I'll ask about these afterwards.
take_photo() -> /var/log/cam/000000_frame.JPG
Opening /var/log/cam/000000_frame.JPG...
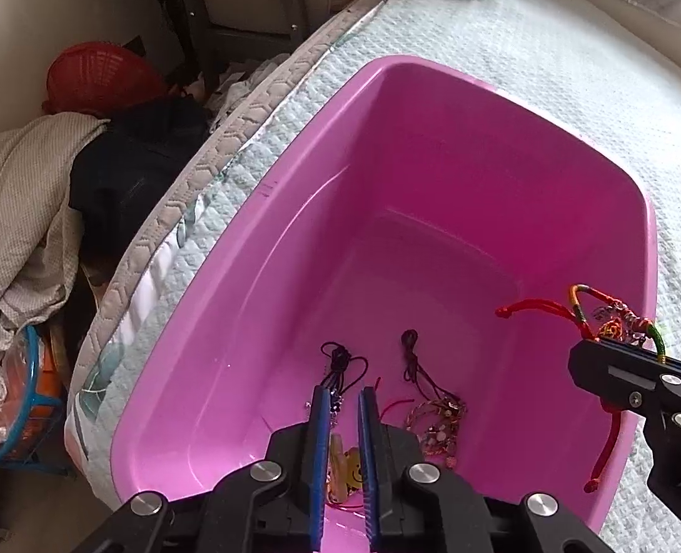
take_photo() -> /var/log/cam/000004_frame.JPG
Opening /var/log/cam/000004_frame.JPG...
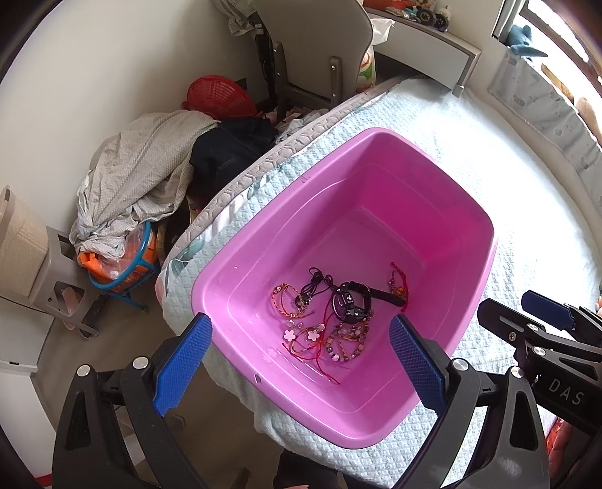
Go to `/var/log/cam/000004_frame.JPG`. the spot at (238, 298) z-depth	298mm
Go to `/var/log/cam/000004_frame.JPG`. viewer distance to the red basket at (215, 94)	735mm
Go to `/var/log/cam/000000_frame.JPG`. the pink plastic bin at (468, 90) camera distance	259mm
